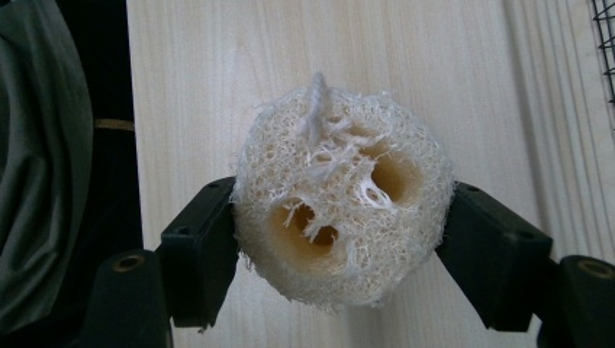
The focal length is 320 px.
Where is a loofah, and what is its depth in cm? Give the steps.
Position in the image: (343, 193)
Edges: (308, 301), (371, 96)
Apparent size = √((371 - 308)² + (301 - 96)²) = 214 px
Actual size ≈ 5.0 cm
Distance = focal length × actual size / apparent size = 320 × 5.0 / 214 = 7.5 cm
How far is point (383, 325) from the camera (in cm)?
15.6
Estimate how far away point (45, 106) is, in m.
0.268
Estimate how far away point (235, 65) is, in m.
0.178
